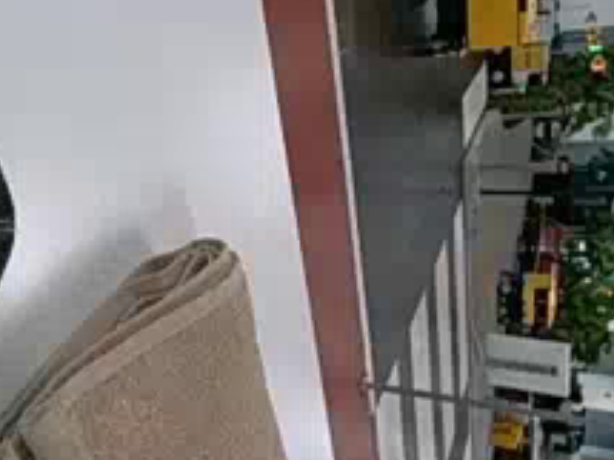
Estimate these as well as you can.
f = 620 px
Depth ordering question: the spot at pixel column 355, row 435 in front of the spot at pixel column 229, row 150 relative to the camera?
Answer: no
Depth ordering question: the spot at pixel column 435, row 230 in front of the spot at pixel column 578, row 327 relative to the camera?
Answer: yes
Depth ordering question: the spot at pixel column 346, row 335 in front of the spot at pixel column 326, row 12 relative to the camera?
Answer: no
